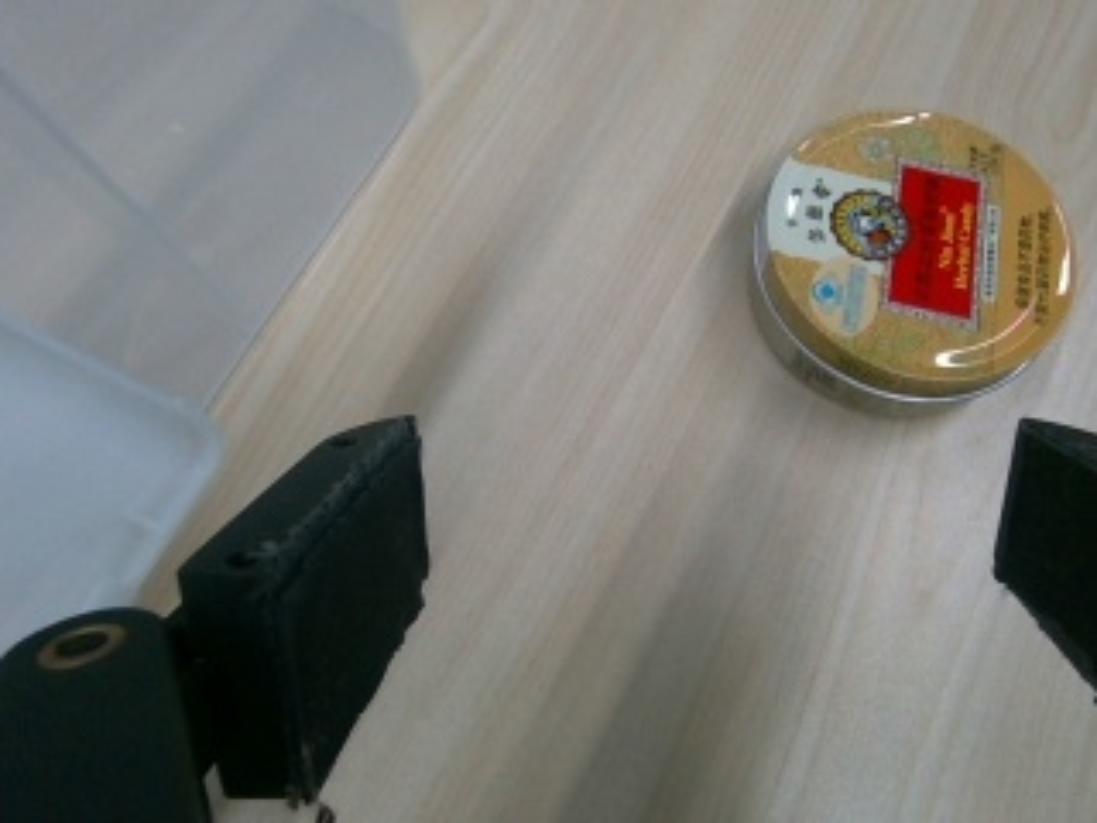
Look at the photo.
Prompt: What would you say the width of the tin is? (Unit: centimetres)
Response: 7 cm

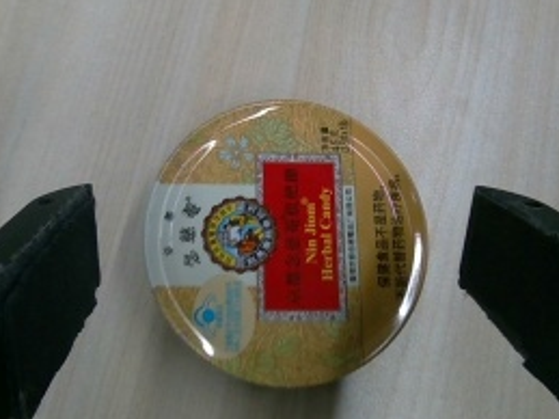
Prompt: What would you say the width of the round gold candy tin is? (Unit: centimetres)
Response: 7 cm

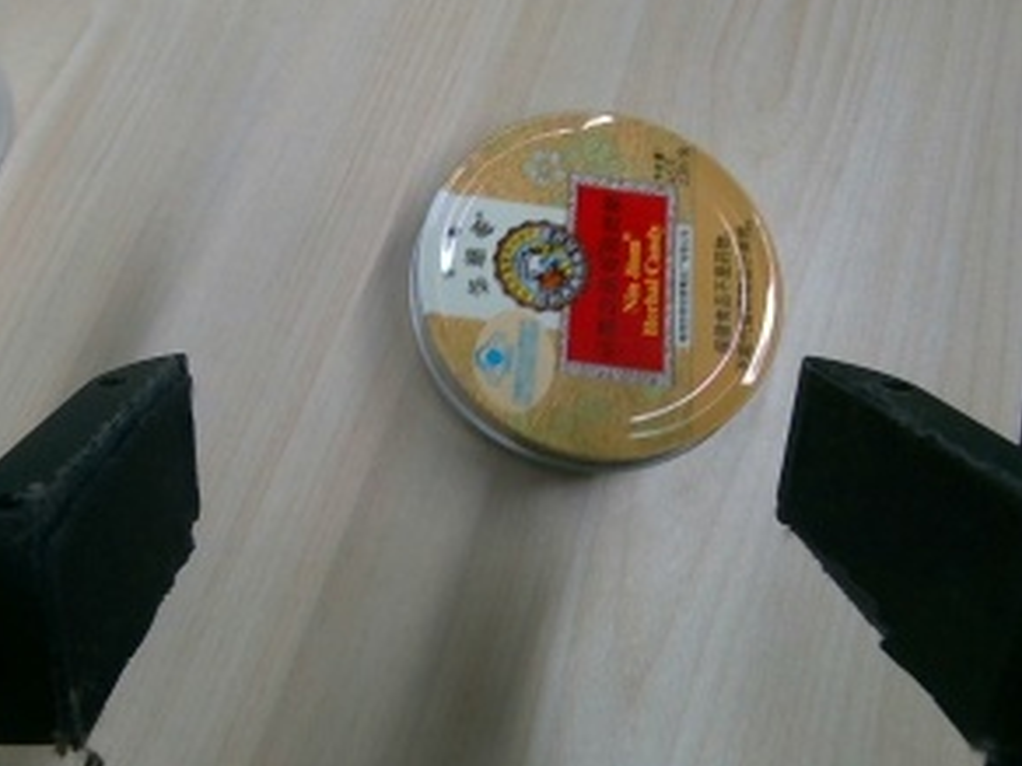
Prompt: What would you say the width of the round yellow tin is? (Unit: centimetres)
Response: 7 cm

